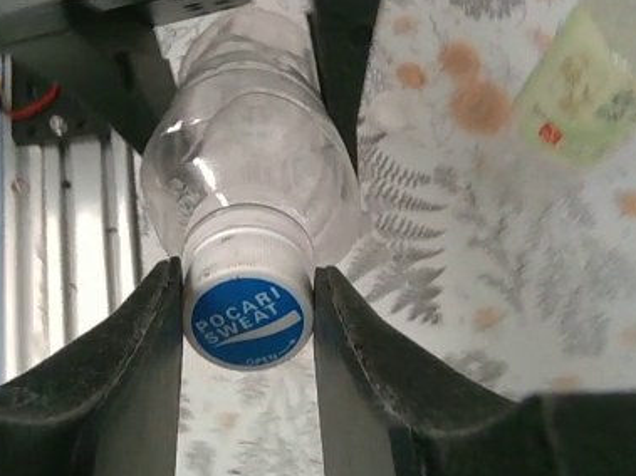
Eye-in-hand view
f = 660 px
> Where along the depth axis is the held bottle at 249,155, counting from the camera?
Around 16.8 centimeters.
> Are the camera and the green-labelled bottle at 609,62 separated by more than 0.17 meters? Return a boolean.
true
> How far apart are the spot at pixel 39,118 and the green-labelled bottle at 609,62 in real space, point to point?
36.6 centimeters or so.
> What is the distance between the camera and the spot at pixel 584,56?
About 32.1 centimeters.
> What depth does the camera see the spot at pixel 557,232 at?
Looks like 46.2 centimeters.
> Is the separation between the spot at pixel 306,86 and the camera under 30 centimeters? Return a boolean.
true
